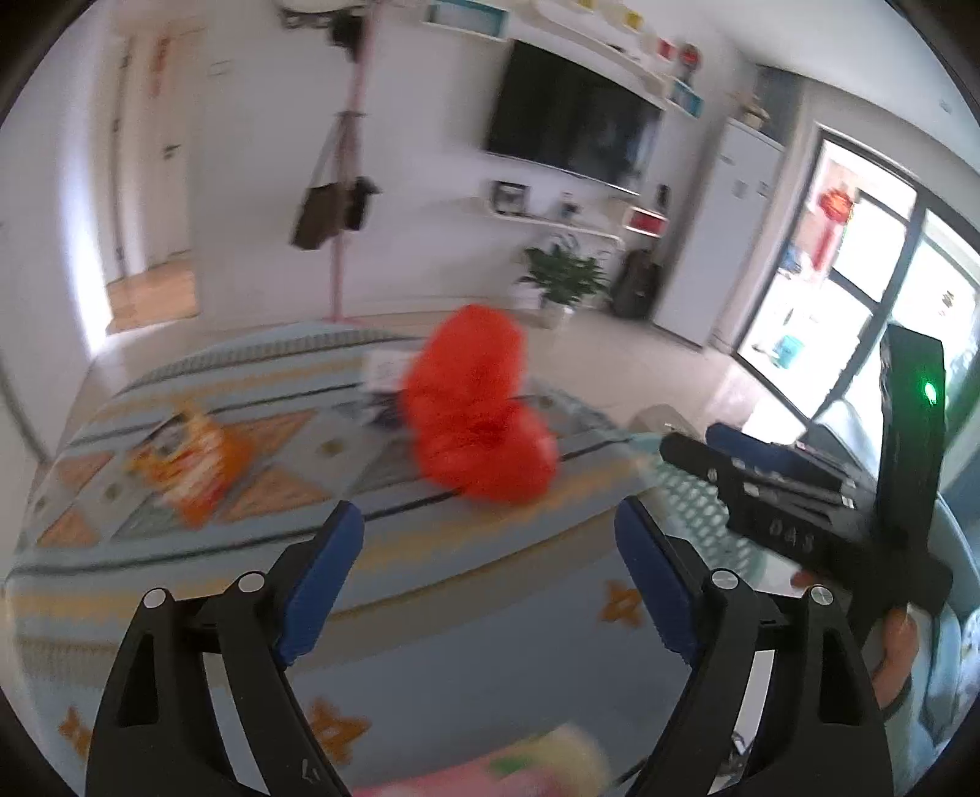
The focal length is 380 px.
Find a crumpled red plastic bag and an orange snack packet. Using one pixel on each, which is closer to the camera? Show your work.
Crumpled red plastic bag: pixel (477, 411), depth ≈ 25.2 cm
Orange snack packet: pixel (186, 457), depth ≈ 21.2 cm
Compare the depths: 21.2 < 25.2
Closer: orange snack packet
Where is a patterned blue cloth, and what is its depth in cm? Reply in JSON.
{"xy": [408, 588], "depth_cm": 20.1}
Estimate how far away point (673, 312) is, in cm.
242.2
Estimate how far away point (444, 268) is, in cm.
183.3
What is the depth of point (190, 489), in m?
0.20
